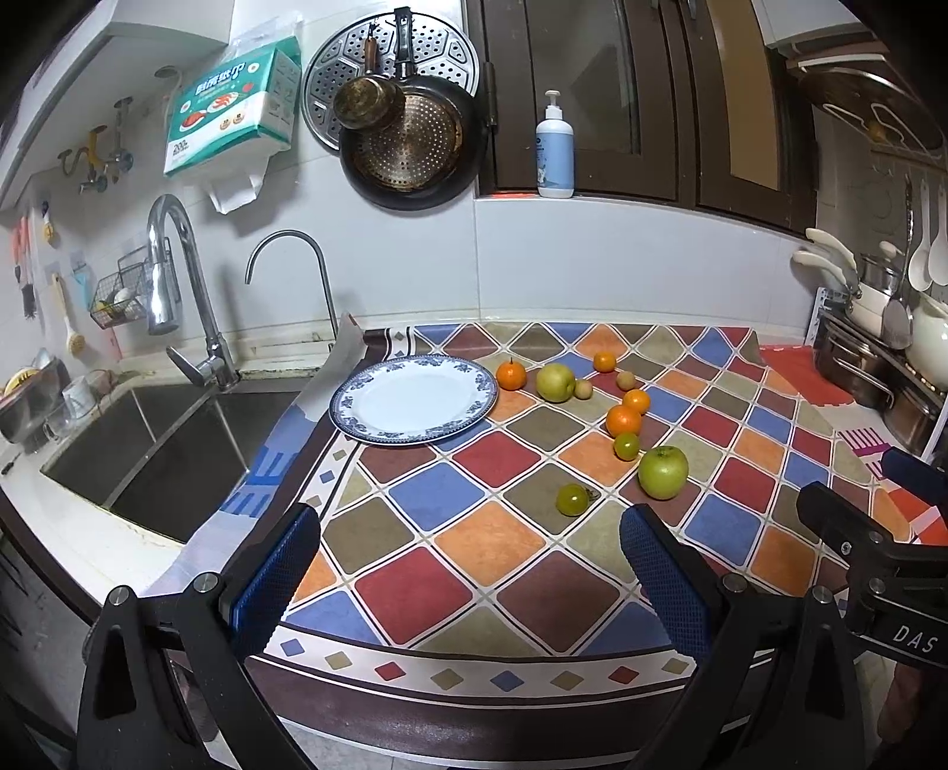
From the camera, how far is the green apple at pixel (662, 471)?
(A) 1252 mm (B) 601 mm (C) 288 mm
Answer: C
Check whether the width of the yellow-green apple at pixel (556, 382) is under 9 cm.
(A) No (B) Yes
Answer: B
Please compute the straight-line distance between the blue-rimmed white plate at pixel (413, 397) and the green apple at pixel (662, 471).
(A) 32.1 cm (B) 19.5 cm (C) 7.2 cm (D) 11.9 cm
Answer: A
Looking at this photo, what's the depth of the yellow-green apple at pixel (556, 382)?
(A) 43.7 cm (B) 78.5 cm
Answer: A
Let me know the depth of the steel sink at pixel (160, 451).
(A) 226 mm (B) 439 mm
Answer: B
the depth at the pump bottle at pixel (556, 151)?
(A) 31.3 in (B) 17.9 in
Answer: B
